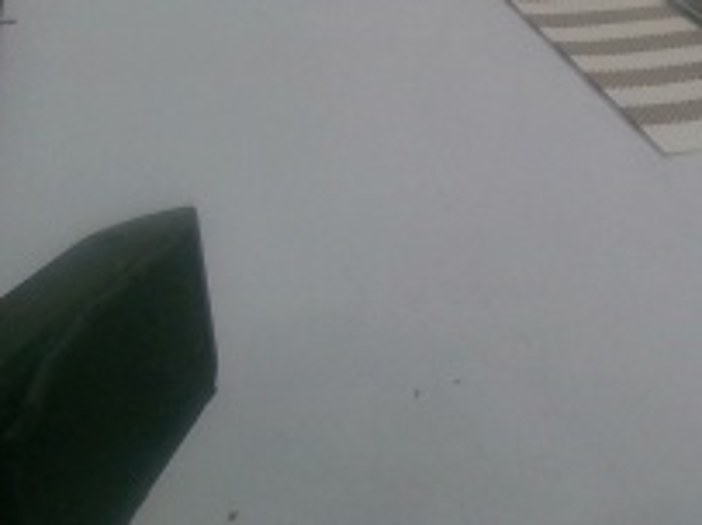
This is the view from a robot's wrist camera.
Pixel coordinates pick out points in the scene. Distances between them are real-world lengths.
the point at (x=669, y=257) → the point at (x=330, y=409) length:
10 centimetres
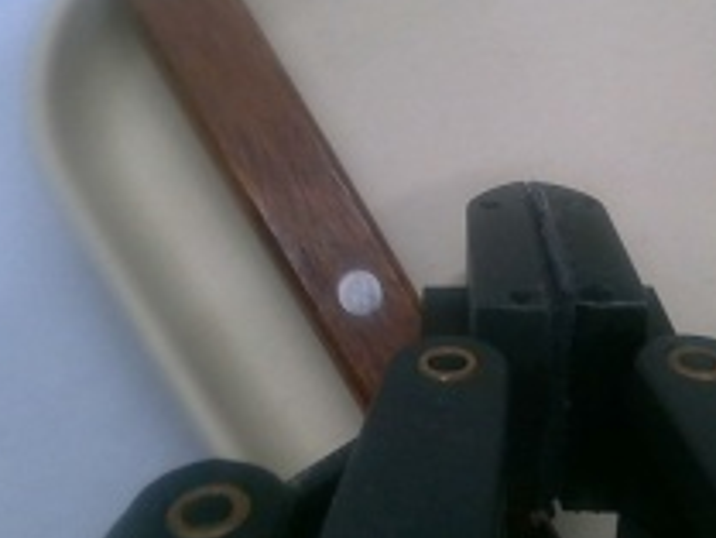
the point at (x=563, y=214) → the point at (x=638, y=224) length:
3 centimetres
